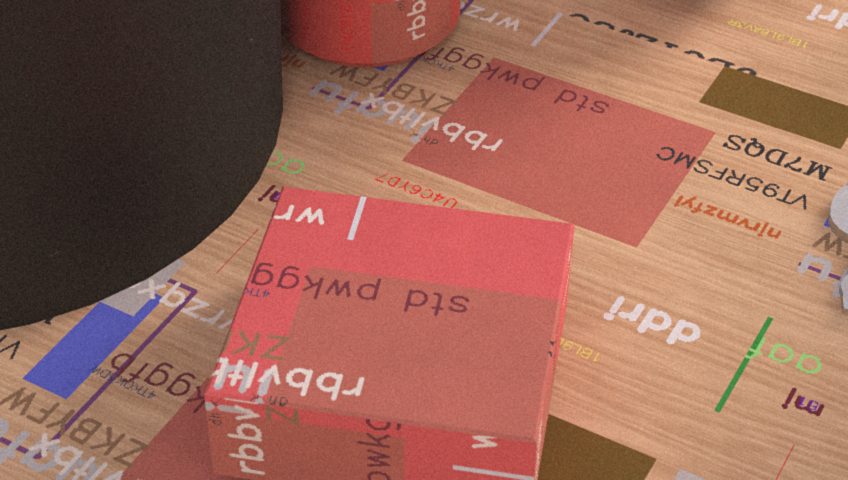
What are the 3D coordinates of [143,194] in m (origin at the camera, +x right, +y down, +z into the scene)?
(-0.074, -0.012, 0.436)

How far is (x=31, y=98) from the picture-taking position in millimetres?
395

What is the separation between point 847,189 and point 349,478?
0.179m

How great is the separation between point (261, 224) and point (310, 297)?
69mm

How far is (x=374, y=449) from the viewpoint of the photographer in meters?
0.388

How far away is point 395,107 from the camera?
1.682 ft

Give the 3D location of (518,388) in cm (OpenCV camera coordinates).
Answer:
(2.2, 3.5, 38.7)

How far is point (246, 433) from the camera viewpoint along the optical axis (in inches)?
15.45

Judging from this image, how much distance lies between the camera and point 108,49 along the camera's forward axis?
15.73 inches

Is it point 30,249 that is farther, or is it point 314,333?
point 30,249

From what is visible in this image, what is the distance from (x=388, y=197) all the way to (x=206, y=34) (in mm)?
83

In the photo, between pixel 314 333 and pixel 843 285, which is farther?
pixel 843 285

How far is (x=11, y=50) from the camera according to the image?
0.384 m

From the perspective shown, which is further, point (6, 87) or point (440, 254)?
point (440, 254)

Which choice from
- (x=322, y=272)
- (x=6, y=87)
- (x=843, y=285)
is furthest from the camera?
(x=843, y=285)

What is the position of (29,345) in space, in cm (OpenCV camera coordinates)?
(-10.4, 2.8, 43.7)

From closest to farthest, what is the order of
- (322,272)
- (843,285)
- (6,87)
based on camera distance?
(6,87) → (322,272) → (843,285)

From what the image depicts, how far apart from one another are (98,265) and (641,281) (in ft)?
0.483

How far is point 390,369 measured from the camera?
1.283 ft

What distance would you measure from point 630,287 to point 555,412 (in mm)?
51

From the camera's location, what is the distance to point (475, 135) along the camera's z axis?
0.503 m

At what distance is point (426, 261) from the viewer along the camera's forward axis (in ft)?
1.373

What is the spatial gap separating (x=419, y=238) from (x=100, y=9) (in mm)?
98
